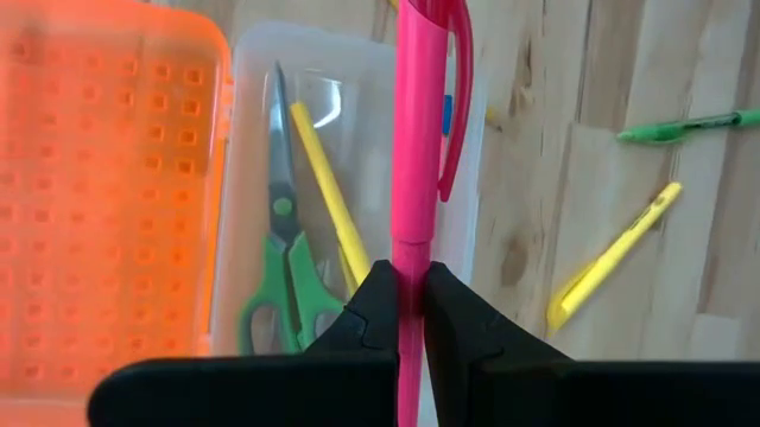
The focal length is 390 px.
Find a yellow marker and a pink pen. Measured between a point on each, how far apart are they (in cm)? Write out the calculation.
Yellow marker: pixel (578, 288), depth ≈ 25.9 cm
Pink pen: pixel (420, 63), depth ≈ 8.0 cm
Difference across the image ≈ 14.9 cm
Depth difference = 25.9 - 8.0 = 17.9 cm
Straight-line distance = sqrt(difference across the image^2 + depth difference^2) = sqrt(14.9^2 + 17.9^2) = 23.3 cm
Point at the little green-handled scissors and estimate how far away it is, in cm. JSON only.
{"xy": [291, 286], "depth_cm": 21.8}
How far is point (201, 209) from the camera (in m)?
0.218
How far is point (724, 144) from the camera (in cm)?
28.4
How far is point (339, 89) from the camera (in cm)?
22.3
